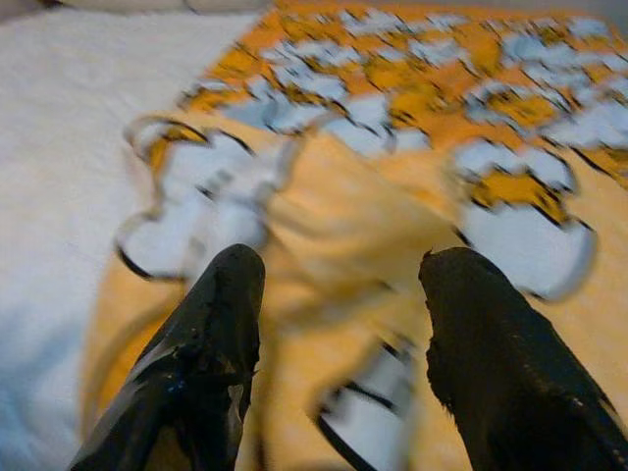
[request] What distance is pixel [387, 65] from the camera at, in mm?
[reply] 769
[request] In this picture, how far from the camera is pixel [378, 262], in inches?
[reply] 10.0
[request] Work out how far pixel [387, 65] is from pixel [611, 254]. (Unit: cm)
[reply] 54.8
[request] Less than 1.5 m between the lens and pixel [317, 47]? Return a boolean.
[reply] true
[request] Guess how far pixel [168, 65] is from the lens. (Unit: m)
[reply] 0.811
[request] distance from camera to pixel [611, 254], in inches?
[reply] 14.1
